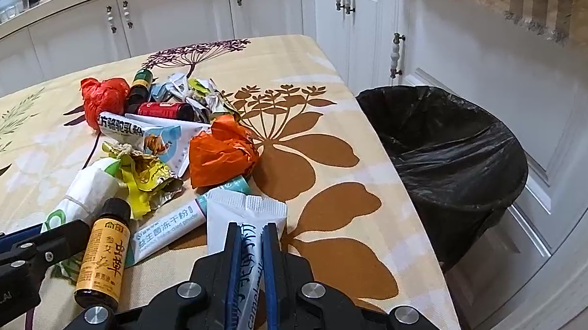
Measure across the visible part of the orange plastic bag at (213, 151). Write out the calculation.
Real size: about 4.2 cm
Edge pixels: (189, 161), (251, 138)
Apparent size = sqrt((251 - 189)^2 + (161 - 138)^2) = 66 px
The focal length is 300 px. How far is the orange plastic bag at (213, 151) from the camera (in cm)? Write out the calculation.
Distance from the camera = focal length * real size / apparent size = 300 * 4.2 / 66 = 19.1 cm
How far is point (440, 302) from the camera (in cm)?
11.4
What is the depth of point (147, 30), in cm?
107.3
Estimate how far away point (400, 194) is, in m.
0.173
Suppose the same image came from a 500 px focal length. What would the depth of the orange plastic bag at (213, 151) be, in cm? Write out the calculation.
Distance from the camera = focal length * real size / apparent size = 500 * 4.2 / 66 = 31.8 cm
